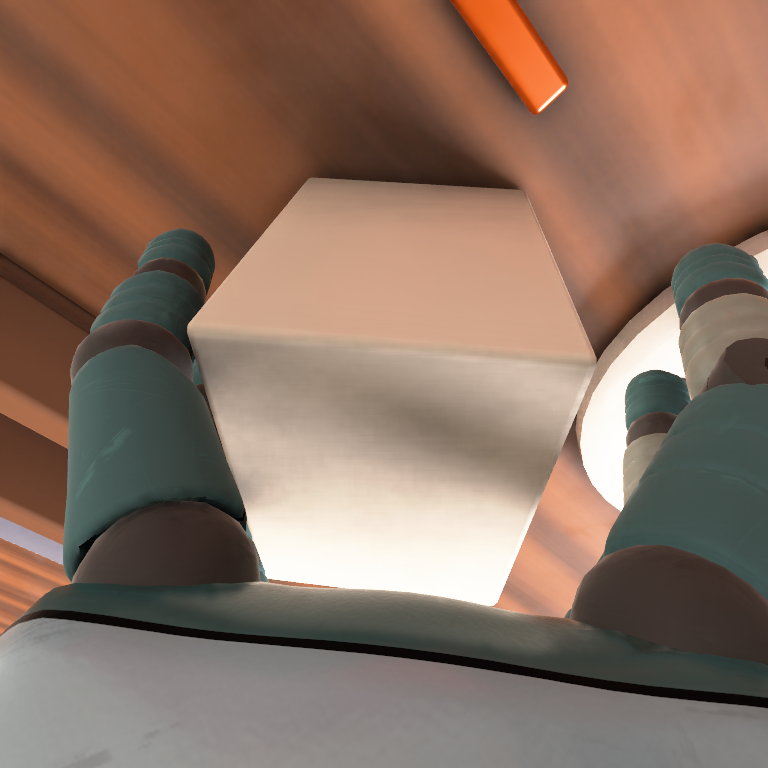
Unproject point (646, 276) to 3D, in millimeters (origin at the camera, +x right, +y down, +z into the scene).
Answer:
(90, -37, 153)

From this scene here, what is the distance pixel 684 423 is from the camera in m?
0.063

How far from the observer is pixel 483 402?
7.9cm

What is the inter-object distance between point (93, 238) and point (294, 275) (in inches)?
4.87

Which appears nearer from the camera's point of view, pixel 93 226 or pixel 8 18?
pixel 8 18

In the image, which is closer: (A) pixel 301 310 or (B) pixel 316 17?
(A) pixel 301 310

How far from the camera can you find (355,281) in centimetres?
8.9

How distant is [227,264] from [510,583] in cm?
26.0

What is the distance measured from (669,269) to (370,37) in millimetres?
118

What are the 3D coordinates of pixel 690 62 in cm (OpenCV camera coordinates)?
(8.0, -8.3, 11.6)

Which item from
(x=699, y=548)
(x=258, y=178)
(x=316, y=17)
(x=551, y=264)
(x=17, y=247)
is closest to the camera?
(x=699, y=548)

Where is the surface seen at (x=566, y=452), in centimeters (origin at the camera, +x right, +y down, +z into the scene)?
(8.7, 3.2, 21.1)

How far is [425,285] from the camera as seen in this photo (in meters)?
0.089

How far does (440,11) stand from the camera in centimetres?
11.5

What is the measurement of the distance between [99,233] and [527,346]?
6.57 inches

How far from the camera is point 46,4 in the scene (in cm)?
12.3

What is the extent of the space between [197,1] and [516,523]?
0.157 meters

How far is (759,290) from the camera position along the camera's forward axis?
0.086 metres

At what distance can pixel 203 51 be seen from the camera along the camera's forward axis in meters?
0.126

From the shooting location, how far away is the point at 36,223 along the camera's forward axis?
16.6 centimetres

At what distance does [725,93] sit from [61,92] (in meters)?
0.191

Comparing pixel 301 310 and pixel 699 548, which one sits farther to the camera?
pixel 301 310

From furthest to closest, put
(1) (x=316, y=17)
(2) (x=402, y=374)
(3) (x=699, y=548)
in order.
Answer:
1. (1) (x=316, y=17)
2. (2) (x=402, y=374)
3. (3) (x=699, y=548)
